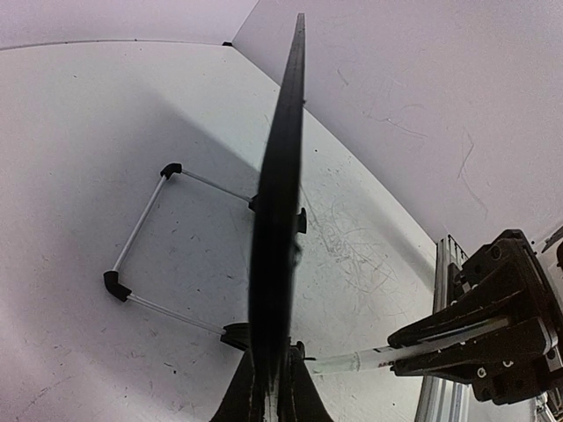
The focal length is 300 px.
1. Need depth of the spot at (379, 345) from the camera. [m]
It's 0.317m away.
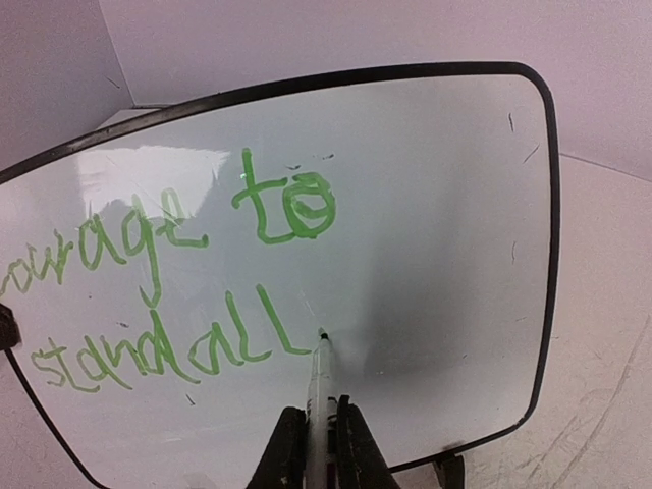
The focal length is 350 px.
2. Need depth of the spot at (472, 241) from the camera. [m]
It's 0.135m away.
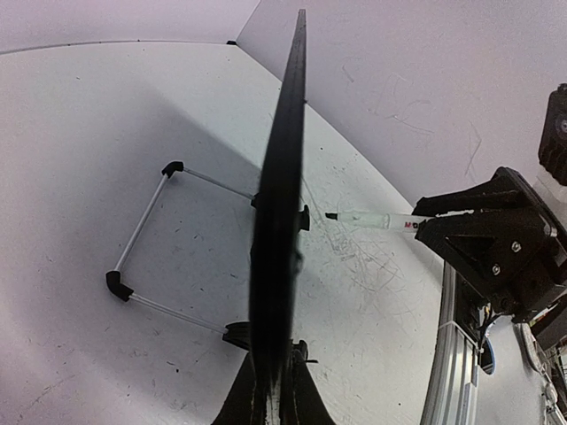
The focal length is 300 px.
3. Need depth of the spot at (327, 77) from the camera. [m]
It's 0.655m away.
